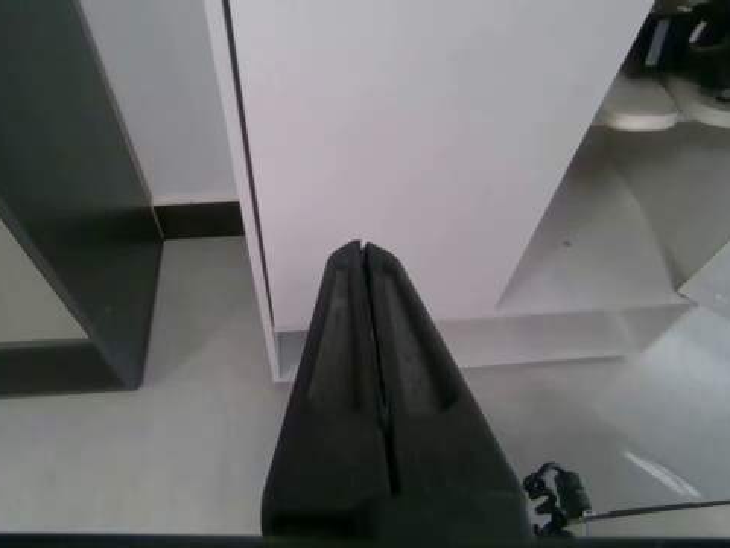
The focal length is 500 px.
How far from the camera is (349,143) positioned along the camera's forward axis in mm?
329

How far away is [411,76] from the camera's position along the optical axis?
29.7cm

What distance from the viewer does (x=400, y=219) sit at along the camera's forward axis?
398 mm

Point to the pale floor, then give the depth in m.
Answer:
(142, 442), 0.552 m

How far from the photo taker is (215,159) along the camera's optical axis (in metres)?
0.640

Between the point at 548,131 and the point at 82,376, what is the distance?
0.553 metres

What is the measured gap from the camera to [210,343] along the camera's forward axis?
0.634 m

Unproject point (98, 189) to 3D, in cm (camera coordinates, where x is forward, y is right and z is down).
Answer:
(49.2, -27.7, -8.8)

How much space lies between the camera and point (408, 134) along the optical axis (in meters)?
0.331

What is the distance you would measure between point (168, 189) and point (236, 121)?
411 mm

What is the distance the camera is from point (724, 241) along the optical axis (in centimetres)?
51.4

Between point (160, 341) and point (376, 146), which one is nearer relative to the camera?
point (376, 146)

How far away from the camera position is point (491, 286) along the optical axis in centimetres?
49.7

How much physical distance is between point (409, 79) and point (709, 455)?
1.955 ft

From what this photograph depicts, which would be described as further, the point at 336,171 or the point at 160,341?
the point at 160,341

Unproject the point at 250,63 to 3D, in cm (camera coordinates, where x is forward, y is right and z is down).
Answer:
(27.3, -6.4, -11.8)

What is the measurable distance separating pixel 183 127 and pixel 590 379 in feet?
1.993
